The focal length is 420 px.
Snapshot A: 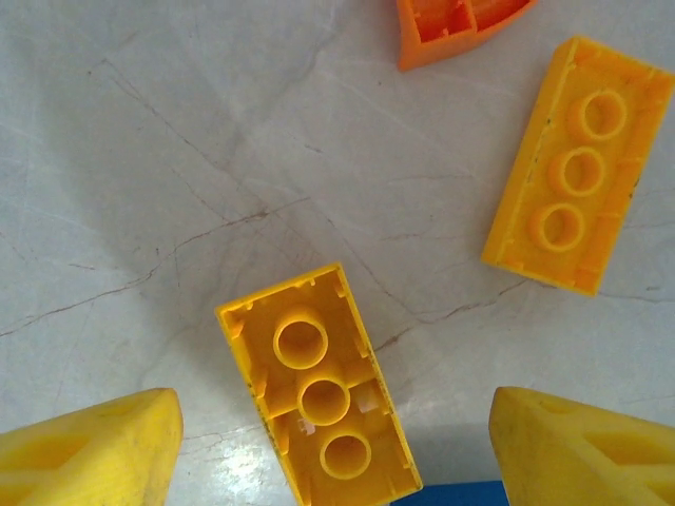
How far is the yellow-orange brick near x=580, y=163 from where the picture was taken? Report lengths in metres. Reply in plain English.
It's roughly 0.114 m from the lens.
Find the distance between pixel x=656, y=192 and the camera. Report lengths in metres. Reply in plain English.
Around 0.128 m.
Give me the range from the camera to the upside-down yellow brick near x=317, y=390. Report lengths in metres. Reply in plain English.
Around 0.110 m.
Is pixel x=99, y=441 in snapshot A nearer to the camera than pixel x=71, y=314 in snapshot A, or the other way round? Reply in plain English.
Closer: pixel x=99, y=441 in snapshot A
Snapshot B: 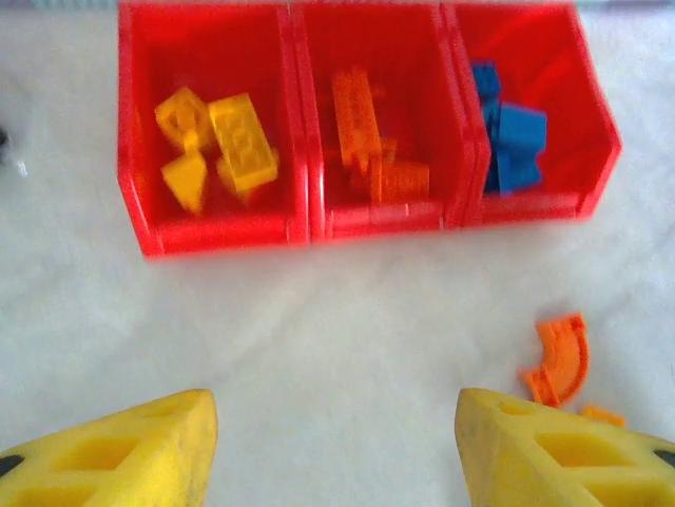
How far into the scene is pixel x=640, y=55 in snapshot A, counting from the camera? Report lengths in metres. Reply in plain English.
It's roughly 0.122 m from the lens.
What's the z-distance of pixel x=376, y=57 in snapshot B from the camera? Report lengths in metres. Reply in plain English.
Roughly 0.358 m.
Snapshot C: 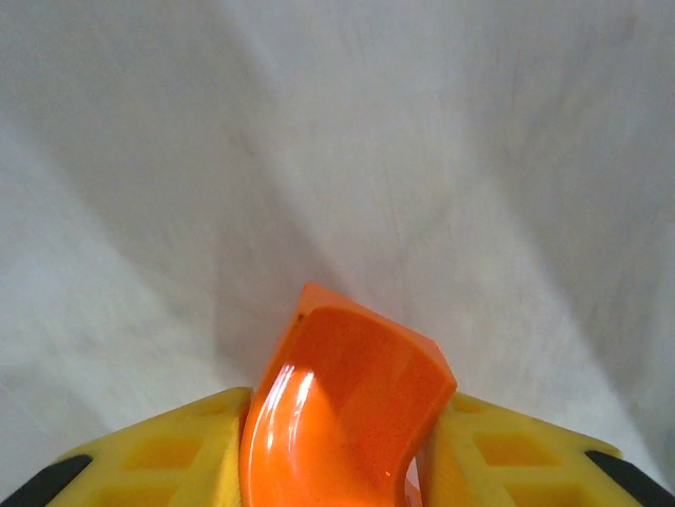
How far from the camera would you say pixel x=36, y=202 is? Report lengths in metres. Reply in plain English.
Around 0.111 m.
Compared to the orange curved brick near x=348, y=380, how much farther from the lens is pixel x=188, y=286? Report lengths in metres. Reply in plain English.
Around 0.022 m, I think.
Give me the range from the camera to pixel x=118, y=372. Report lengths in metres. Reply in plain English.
Depth: 0.114 m.
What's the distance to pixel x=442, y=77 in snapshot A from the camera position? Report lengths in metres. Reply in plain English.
0.118 m from the camera.
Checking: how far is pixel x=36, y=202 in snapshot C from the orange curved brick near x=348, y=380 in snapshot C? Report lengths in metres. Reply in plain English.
Just about 0.095 m.
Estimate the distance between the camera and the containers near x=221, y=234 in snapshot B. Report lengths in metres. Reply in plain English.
0.296 m from the camera.
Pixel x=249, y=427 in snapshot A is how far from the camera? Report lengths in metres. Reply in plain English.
It's roughly 0.125 m from the lens.
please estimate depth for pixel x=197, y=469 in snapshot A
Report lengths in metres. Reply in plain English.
0.125 m or so.
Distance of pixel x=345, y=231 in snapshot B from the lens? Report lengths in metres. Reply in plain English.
Roughly 0.315 m.
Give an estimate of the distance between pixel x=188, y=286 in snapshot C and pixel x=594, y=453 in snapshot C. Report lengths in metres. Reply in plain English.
Roughly 0.094 m in a straight line.
